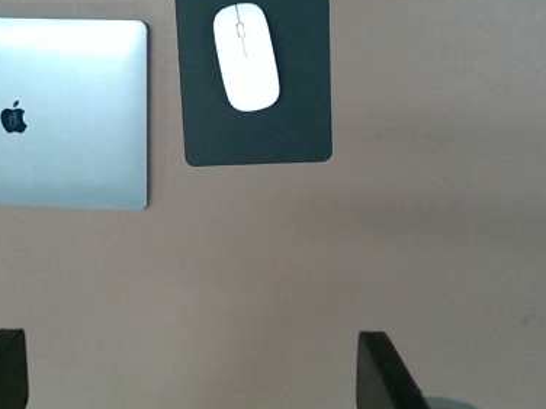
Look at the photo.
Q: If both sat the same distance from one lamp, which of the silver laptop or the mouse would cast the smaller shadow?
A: The mouse.
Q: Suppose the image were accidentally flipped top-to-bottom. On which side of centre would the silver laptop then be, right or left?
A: Left.
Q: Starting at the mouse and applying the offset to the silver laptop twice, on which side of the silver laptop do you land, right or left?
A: Left.
